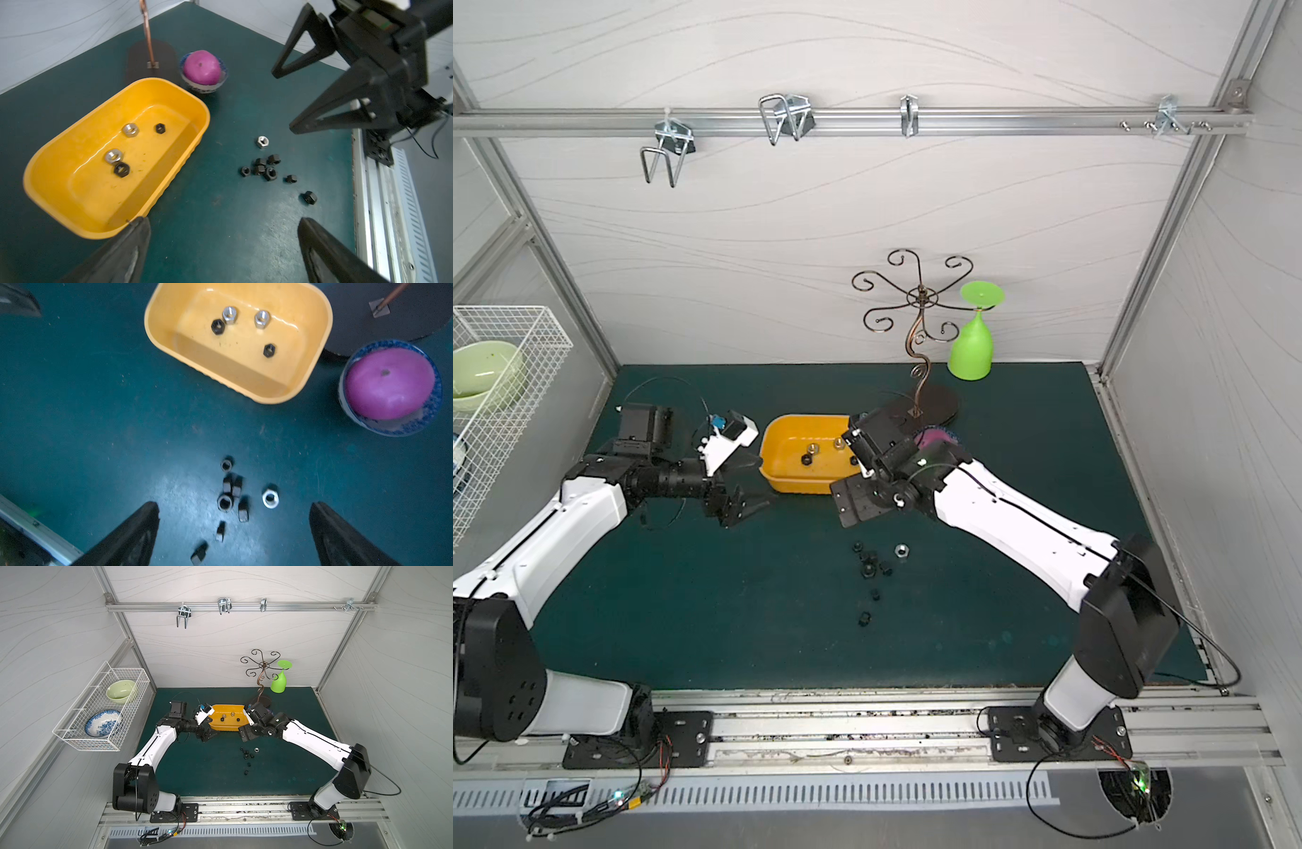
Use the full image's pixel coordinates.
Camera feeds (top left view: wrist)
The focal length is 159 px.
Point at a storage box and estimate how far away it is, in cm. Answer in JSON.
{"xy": [98, 190], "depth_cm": 25.0}
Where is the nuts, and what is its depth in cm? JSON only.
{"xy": [118, 153], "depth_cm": 27.9}
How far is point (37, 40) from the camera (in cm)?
32.0
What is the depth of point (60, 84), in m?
0.34
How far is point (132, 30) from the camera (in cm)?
48.0
